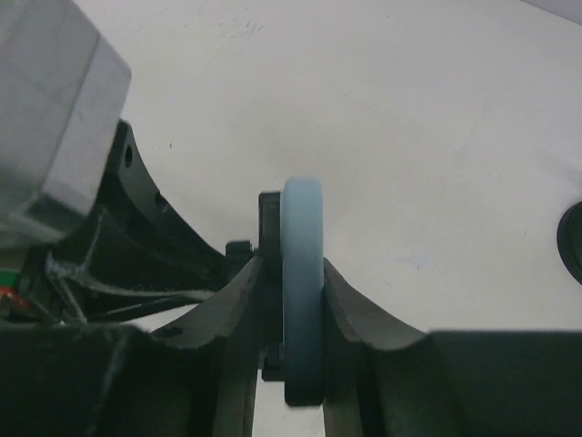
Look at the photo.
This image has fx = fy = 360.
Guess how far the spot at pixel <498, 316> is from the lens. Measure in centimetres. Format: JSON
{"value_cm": 35.6}
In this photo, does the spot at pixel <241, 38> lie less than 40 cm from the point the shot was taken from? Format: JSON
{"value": false}
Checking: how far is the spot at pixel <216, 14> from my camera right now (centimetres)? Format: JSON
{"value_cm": 49.4}
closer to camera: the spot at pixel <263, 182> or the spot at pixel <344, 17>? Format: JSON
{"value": "spot at pixel <263, 182>"}
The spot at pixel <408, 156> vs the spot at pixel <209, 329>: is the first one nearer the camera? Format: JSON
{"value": false}
